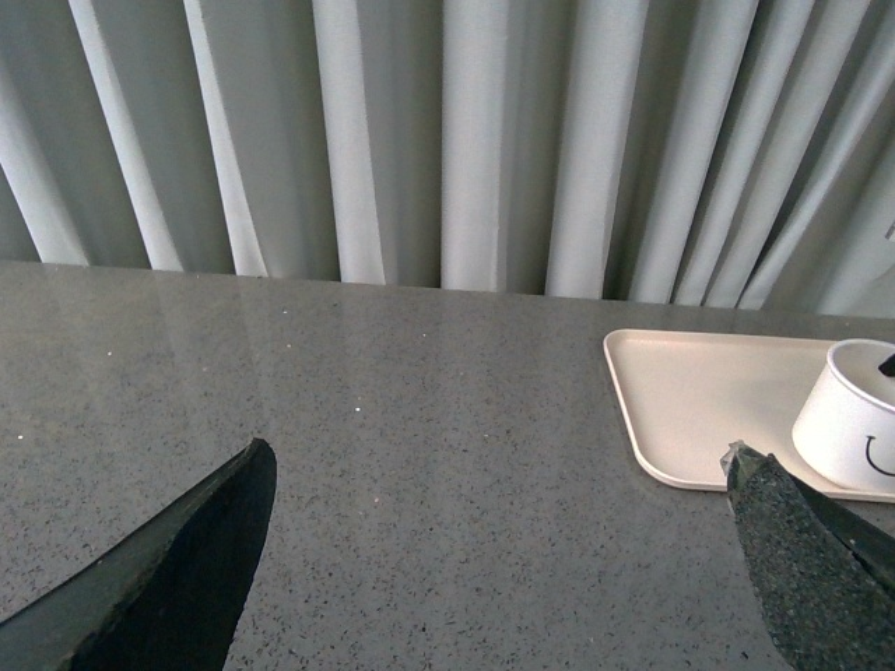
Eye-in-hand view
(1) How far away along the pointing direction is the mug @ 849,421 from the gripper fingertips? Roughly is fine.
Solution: About 24 cm along the axis.
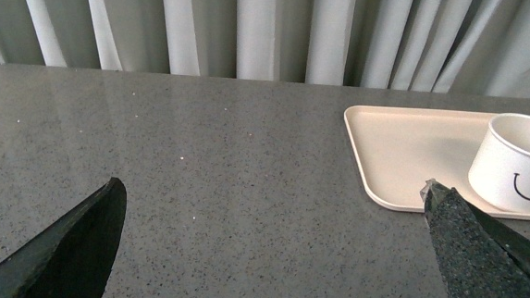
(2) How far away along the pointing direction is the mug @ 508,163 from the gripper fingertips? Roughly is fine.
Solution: About 24 cm along the axis.
